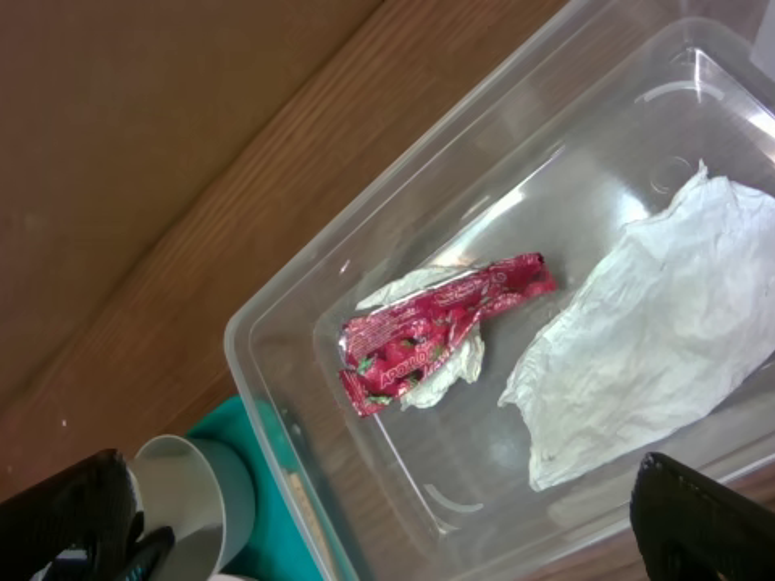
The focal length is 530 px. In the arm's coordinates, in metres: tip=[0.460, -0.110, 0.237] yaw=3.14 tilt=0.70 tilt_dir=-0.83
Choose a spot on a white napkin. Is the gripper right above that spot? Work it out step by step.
White napkin: at (712, 276)
Going straight down, the gripper lands at: (582, 377)
Error right in the picture ≈ 0.063 m
Error up in the picture ≈ 0.053 m
Picture right, in the arm's axes = (cos(yaw), sin(yaw)) = (cos(3.14), sin(3.14)) = (-1.000, 0.002)
Picture up, in the arm's axes = (-sin(yaw), cos(yaw)) = (-0.002, -1.000)
Move = error right × picture right + error up × picture up = 0.063 × (-1.000, 0.002) + 0.053 × (-0.002, -1.000) = (-0.063, -0.053) m
New position = tip + move = (0.460, -0.110) + (-0.063, -0.053) = (0.397, -0.163) m
Distance to move = √((-0.063)² + (-0.053)²) = 0.082 m
Lined up (within 0.02 m)? 0.082 ≥ 0.02, so no
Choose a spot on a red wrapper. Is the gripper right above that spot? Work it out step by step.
Red wrapper: at (401, 341)
Going straight down, the gripper lands at: (582, 377)
Error right in the picture ≈ -0.098 m
Error up in the picture ≈ 0.019 m
Picture right, in the arm's axes = (cos(yaw), sin(yaw)) = (cos(3.14), sin(3.14)) = (-1.000, 0.002)
Picture up, in the arm's axes = (-sin(yaw), cos(yaw)) = (-0.002, -1.000)
Move = error right × picture right + error up × picture up = -0.098 × (-1.000, 0.002) + 0.019 × (-0.002, -1.000) = (0.098, -0.019) m
New position = tip + move = (0.460, -0.110) + (0.098, -0.019) = (0.558, -0.129) m
Distance to move = √(0.098² + (-0.019)²) = 0.100 m
Lined up (within 0.02 m)? 0.100 ≥ 0.02, so no
